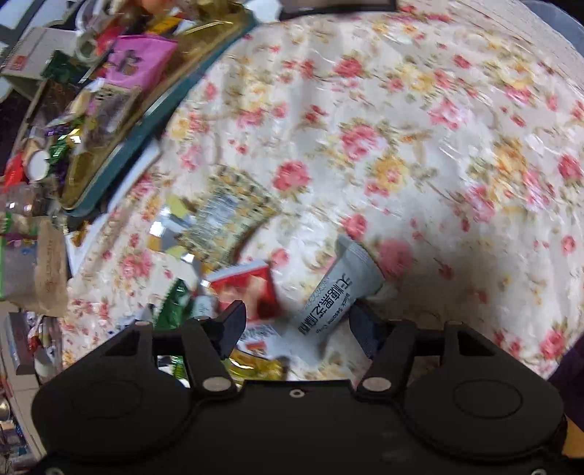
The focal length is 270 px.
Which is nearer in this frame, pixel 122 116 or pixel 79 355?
pixel 122 116

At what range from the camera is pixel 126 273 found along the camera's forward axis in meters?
0.25

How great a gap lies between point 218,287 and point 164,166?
0.444ft

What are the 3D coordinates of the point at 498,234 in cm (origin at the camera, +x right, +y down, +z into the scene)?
(12.5, -0.4, 13.7)

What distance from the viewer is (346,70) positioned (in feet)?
0.60

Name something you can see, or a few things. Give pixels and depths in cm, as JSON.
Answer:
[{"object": "grey packet", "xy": [339, 288], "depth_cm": 13.9}, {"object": "red packet", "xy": [249, 288], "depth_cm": 17.9}]

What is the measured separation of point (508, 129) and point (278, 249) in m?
0.19

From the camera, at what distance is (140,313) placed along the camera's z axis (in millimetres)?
233

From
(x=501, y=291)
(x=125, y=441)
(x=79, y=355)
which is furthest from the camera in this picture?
(x=79, y=355)

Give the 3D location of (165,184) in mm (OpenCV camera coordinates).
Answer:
(-127, -53, 235)

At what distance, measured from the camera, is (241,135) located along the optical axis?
0.21 m

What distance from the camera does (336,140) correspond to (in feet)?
0.60

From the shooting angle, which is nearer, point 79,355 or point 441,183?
point 441,183

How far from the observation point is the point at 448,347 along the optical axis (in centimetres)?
7.0

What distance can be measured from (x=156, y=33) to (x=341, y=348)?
1.219 ft

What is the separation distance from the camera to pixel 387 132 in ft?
0.56

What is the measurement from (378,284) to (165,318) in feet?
0.51

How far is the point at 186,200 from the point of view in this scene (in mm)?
222
